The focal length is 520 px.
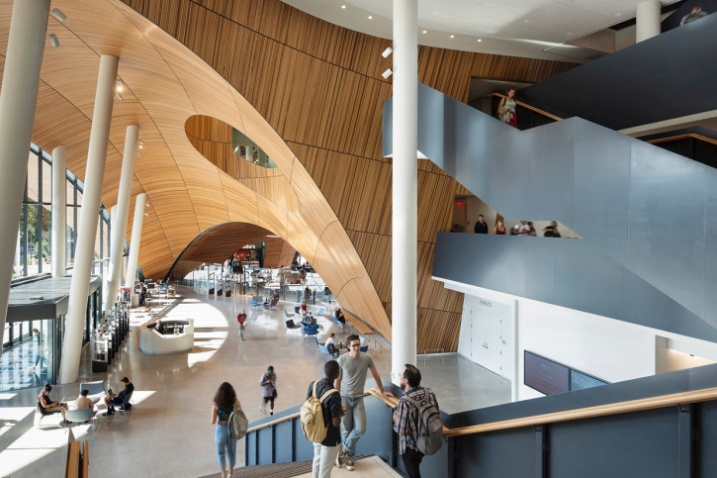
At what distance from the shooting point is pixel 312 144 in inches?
463

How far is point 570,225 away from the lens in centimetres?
740

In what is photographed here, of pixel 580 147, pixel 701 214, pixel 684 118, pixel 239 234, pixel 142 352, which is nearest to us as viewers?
pixel 701 214

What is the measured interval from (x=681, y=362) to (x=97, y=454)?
974 cm

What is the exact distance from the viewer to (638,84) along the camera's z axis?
32.4ft

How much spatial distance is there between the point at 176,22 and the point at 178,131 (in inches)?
389

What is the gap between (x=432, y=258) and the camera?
46.3 ft

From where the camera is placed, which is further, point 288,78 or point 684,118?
point 288,78

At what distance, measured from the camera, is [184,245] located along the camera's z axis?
34.2 m

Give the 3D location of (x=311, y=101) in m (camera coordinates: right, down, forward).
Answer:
(-1.07, -3.08, 11.48)

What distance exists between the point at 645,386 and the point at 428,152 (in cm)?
746

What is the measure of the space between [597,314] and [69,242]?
21.5 m

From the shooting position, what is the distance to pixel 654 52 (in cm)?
934

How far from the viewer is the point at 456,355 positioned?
1525 cm

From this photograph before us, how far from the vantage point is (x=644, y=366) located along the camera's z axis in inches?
349

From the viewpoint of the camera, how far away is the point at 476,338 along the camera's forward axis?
14.6 m

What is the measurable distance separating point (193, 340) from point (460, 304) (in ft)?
28.4

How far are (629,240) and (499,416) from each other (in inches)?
149

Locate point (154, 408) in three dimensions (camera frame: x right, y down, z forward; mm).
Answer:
(-4299, 3552, 10842)

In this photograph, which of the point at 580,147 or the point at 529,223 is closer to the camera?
the point at 580,147

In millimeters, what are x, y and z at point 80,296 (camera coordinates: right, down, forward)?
(-6467, 1328, 11801)

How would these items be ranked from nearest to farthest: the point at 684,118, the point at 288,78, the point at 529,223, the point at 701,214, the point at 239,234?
1. the point at 701,214
2. the point at 684,118
3. the point at 288,78
4. the point at 529,223
5. the point at 239,234

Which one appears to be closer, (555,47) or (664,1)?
(664,1)
